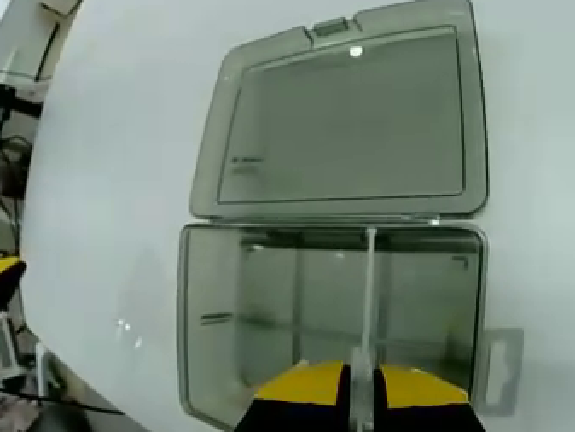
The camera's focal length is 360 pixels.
[request] What distance is the surface at (174,333) from the camera at, in metres? No need to be exact. Number only.
[reply] 0.27
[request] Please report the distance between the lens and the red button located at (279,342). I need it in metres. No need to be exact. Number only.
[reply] not in view
[request] What's the distance from my viewpoint to the surface at (540,364), in metres? No need to be exact. Number only.
[reply] 0.13
